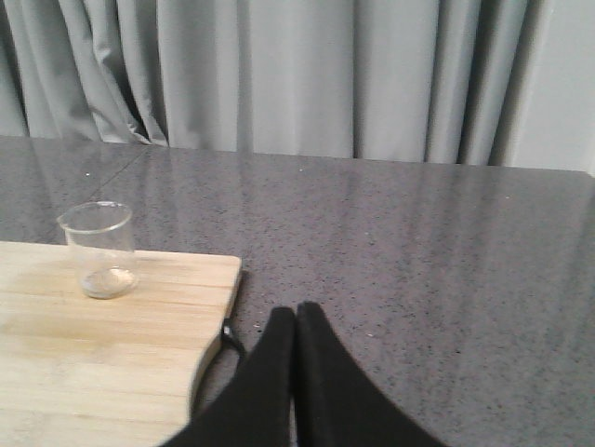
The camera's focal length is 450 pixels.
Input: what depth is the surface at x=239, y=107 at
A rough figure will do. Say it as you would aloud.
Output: seventy-two centimetres
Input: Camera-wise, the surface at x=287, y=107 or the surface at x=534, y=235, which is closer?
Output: the surface at x=534, y=235
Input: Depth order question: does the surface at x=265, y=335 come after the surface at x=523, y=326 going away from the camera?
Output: no
